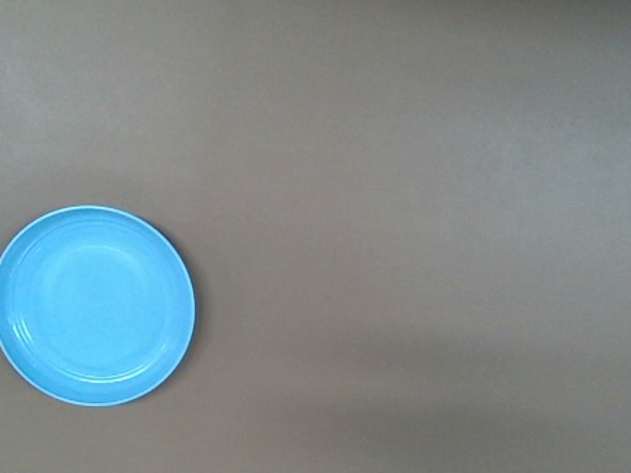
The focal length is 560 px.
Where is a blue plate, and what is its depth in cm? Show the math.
Location: (92, 296)
Endpoints: (92, 207), (92, 405)
Size in the image = 405 - 207 = 198 px
Actual size: about 19.7 cm
Distance from the camera = focal length * actual size / size in the image = 560 * 19.7 / 198 = 55.7 cm
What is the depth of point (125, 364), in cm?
56.9
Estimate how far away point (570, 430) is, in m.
0.59
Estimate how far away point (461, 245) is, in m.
0.57
